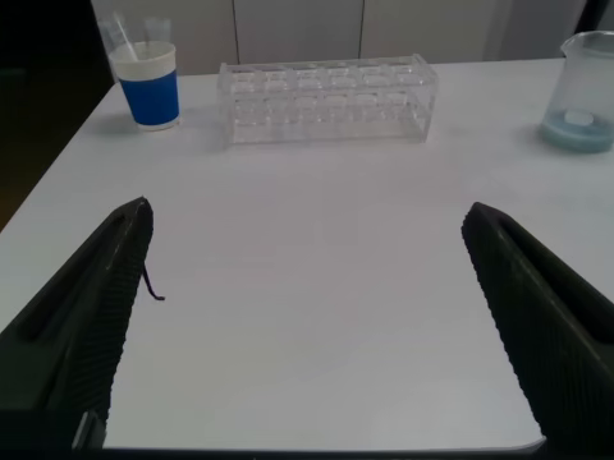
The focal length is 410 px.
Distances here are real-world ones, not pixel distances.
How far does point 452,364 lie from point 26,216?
1.314 feet

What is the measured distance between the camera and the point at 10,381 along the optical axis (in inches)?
2.43

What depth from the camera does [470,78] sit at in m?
0.637

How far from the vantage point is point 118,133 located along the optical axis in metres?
0.513

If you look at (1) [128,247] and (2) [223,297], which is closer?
(1) [128,247]

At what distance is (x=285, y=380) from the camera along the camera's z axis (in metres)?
0.266

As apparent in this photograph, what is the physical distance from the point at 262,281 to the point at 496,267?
23.8 cm

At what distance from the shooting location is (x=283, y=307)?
0.309 metres

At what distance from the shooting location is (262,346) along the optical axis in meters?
0.284

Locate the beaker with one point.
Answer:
(599, 90)

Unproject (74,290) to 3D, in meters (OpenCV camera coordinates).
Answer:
(-0.047, 0.012, 0.080)

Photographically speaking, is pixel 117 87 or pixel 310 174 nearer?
pixel 310 174

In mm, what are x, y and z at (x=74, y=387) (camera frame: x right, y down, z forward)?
(-41, 28, 69)

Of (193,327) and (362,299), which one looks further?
(362,299)

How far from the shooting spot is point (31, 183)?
1794 mm

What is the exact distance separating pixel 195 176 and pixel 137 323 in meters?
0.191

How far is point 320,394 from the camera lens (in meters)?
0.260

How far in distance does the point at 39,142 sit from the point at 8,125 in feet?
1.129
